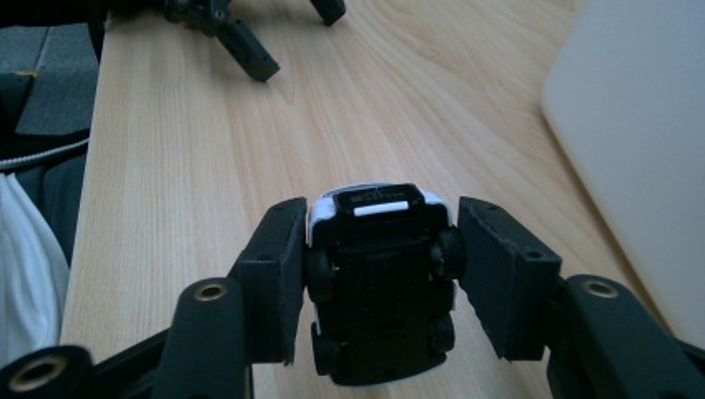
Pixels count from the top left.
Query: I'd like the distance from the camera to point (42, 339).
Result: Roughly 0.189 m.
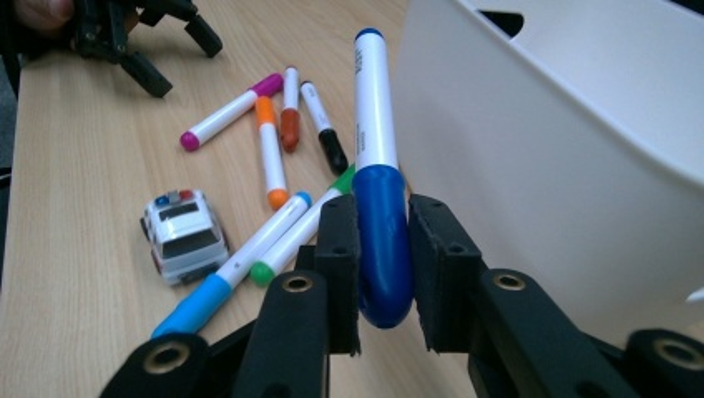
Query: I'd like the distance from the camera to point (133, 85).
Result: Roughly 0.345 m.
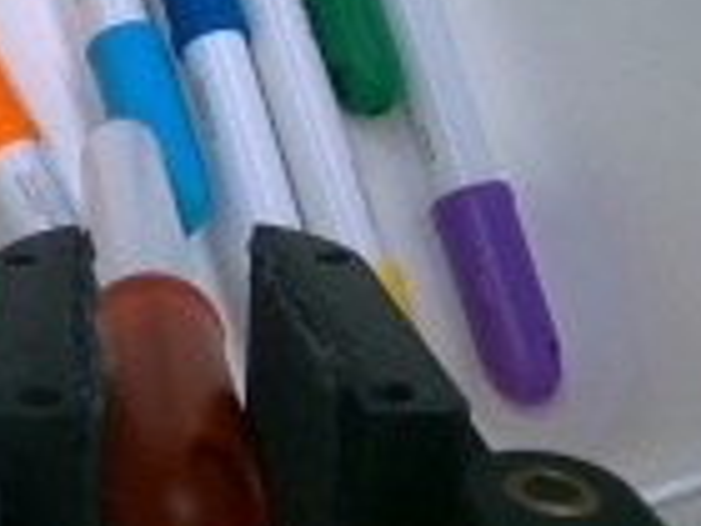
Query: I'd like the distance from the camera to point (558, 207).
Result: Roughly 0.252 m.
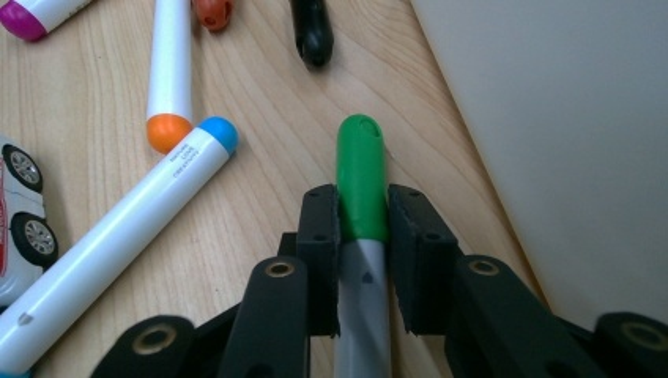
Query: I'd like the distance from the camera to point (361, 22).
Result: Roughly 0.162 m.
